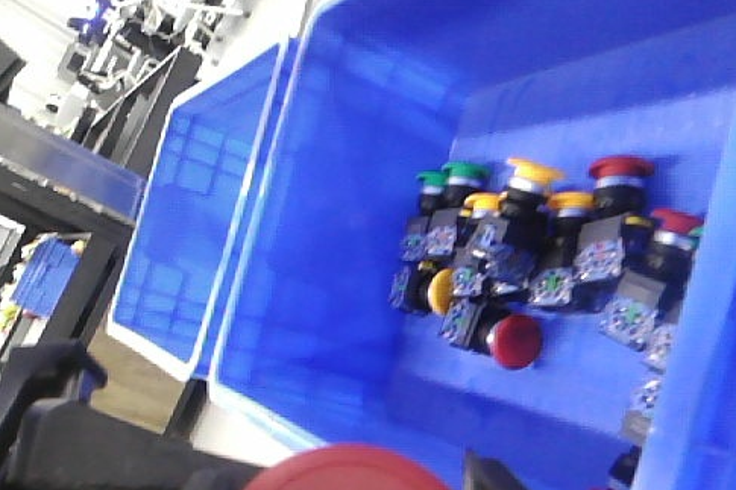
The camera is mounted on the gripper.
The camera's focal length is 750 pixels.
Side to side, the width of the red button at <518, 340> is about 3.8 centimeters.
